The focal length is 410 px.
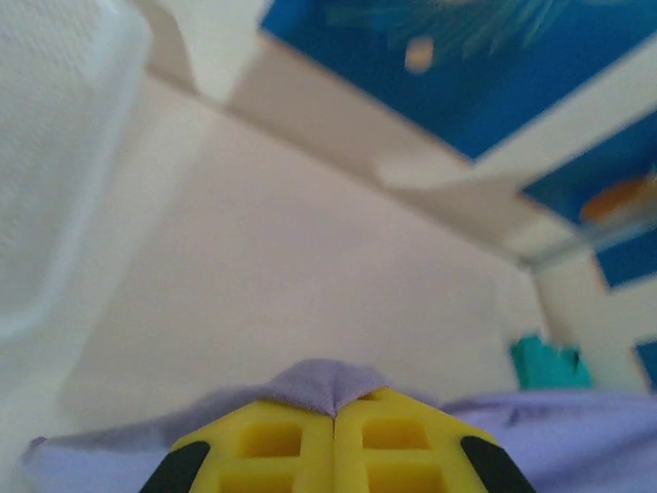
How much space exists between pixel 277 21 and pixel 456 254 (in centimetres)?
51.6

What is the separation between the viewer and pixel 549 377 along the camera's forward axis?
0.695m

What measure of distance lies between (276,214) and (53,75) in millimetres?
285

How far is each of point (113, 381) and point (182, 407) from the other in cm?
6.3

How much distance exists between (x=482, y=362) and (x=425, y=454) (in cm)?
67.7

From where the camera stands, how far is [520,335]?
789 millimetres

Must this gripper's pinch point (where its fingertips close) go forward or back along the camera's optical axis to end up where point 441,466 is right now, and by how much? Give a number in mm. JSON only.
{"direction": "back", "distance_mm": 35}

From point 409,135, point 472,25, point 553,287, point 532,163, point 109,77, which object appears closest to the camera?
point 109,77

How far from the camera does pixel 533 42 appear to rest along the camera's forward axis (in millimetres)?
501

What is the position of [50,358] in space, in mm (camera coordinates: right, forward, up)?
(-221, 318, -90)

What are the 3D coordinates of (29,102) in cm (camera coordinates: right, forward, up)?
(-29.6, 39.4, 14.2)

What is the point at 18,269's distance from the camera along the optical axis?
1.077 ft

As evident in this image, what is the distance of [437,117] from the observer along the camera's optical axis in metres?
0.597

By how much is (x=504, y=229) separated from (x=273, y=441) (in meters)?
0.877

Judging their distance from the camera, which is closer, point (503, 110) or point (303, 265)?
point (303, 265)

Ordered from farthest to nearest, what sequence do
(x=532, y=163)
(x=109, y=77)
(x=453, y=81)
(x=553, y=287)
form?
(x=553, y=287) → (x=532, y=163) → (x=453, y=81) → (x=109, y=77)

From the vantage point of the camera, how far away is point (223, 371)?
39.9cm

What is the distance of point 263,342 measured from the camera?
441 mm

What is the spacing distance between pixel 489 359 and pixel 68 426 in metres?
0.609

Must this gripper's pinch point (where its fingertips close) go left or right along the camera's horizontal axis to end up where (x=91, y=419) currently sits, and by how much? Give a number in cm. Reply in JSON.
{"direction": "left", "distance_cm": 18.9}

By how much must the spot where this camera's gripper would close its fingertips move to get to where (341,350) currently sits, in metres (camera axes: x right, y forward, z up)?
(0.014, 0.408, -0.095)

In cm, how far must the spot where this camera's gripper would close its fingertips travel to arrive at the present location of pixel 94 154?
30.2

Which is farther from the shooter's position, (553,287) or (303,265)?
(553,287)

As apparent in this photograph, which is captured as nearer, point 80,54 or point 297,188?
point 80,54

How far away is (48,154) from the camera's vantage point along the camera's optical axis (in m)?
0.383

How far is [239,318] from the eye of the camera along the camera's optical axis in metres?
0.436

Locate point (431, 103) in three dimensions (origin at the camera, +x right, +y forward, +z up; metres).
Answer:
(0.147, 0.575, 0.204)
